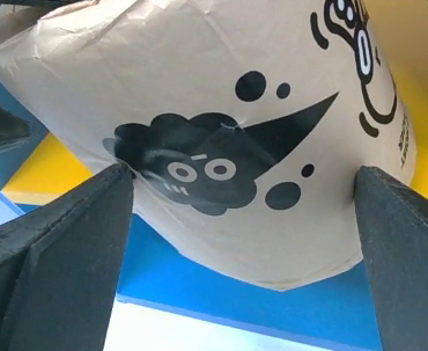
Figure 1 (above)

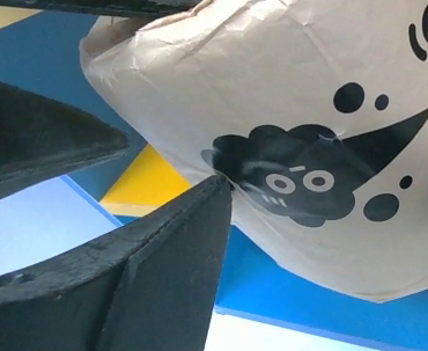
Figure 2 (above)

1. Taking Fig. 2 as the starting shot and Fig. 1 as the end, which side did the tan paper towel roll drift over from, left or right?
Right
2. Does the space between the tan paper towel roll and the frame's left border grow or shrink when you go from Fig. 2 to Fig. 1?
Shrink
